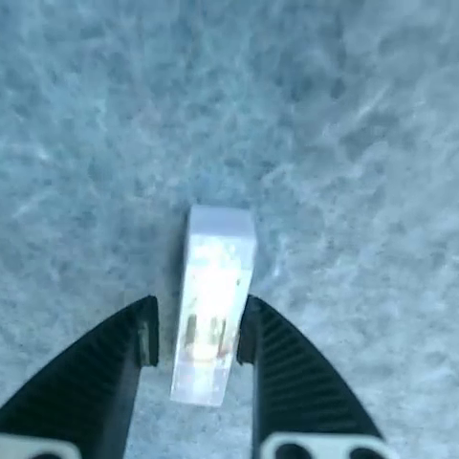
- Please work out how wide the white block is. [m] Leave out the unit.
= 0.016
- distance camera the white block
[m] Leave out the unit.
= 0.110
